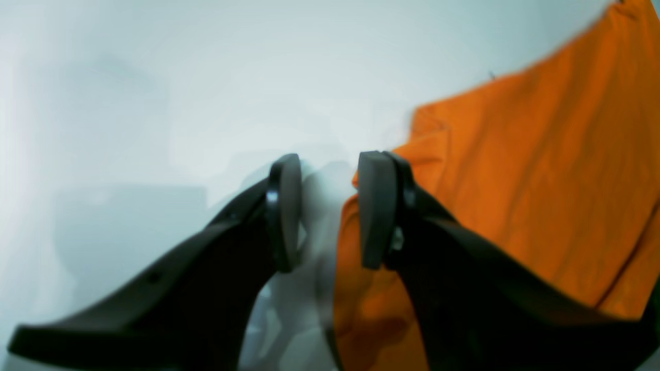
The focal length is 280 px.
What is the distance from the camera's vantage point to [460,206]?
144 millimetres

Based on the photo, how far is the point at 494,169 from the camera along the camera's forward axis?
0.150 m

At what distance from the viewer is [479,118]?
0.145 metres
